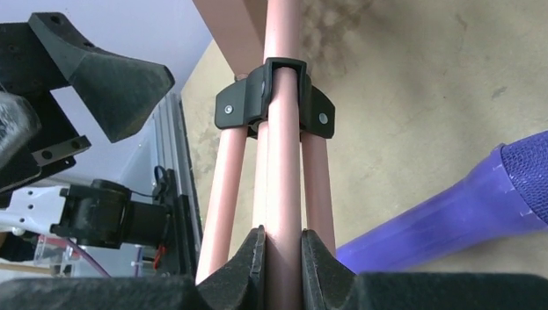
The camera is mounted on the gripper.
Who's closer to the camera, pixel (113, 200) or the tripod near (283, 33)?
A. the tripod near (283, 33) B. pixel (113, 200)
A. the tripod near (283, 33)
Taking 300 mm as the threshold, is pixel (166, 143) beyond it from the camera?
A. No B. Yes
B. Yes
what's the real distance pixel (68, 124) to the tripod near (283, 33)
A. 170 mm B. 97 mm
A. 170 mm
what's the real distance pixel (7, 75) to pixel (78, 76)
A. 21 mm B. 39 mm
B. 39 mm
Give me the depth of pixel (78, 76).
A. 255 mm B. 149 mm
A. 255 mm
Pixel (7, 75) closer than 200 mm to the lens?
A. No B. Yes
A. No
